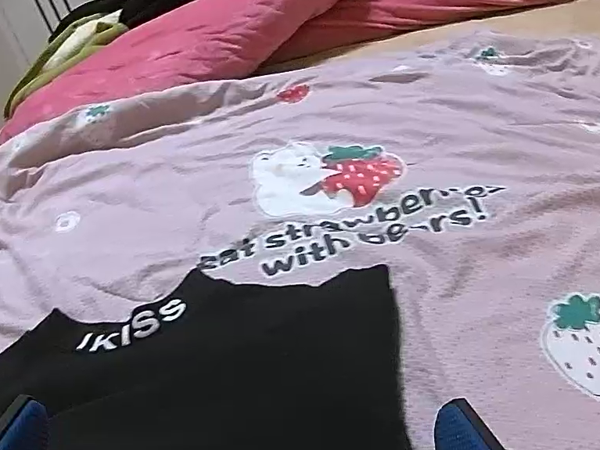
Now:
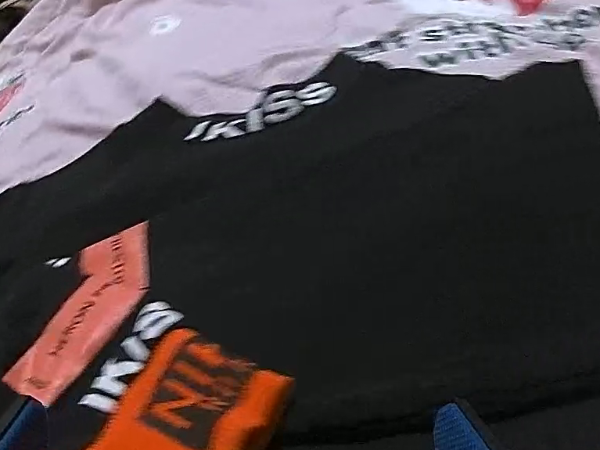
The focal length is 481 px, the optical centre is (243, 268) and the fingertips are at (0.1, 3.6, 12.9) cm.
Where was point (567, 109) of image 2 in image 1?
[371, 313]
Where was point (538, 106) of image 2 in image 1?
[347, 312]
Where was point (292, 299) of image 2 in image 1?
out of view
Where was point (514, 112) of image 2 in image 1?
[327, 318]
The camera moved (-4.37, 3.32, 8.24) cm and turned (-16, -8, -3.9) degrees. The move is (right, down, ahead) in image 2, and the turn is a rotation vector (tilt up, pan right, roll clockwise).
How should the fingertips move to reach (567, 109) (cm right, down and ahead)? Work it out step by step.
In image 1: (371, 313)
Lens distortion: too large to triangulate
Depth ≈ 17.7 cm
Right of the camera ≈ 15.1 cm
Down from the camera ≈ -7.4 cm
From the fingertips = (right, down, depth) − fingertips = (15.1, -7.4, 17.7) − (0.1, 3.6, 12.9) = (15.0, -11.0, 4.8) cm
Between the fingers? no
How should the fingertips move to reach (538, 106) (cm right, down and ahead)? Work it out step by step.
In image 1: (347, 312)
Lens distortion: too large to triangulate
Depth ≈ 18.6 cm
Right of the camera ≈ 13.9 cm
Down from the camera ≈ -7.6 cm
From the fingertips = (right, down, depth) − fingertips = (13.9, -7.6, 18.6) − (0.1, 3.6, 12.9) = (13.8, -11.2, 5.7) cm
Between the fingers? no
